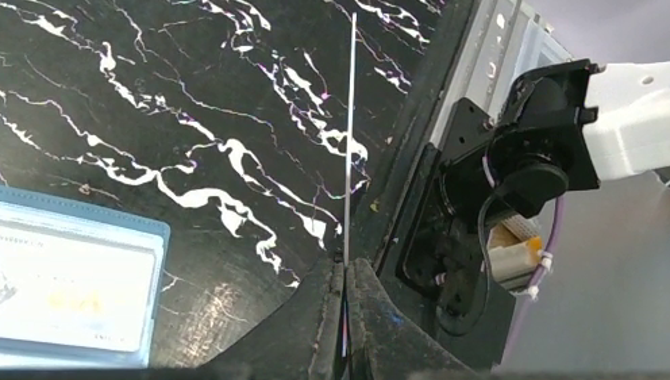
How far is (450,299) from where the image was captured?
44.7 centimetres

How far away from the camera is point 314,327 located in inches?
3.71

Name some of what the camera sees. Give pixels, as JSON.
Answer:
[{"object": "card", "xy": [349, 123]}]

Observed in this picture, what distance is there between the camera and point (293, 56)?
1.522 feet

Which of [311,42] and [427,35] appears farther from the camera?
[427,35]

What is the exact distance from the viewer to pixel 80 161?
349 millimetres

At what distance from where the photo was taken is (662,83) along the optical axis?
350 millimetres

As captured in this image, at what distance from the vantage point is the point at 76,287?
311 mm

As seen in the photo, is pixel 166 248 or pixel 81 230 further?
pixel 166 248

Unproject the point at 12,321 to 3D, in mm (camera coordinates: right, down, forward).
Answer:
(-160, 65, 292)

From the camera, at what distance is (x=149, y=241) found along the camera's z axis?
341 mm

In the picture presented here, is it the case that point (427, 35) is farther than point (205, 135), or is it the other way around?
point (427, 35)

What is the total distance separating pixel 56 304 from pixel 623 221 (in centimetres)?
55.2

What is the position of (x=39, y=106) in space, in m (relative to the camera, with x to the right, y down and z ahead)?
(-0.174, -0.049, 0.348)

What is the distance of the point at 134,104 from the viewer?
380 mm

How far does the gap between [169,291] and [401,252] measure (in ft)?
0.59

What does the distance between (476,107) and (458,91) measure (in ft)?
0.08

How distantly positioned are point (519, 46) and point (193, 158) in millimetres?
406
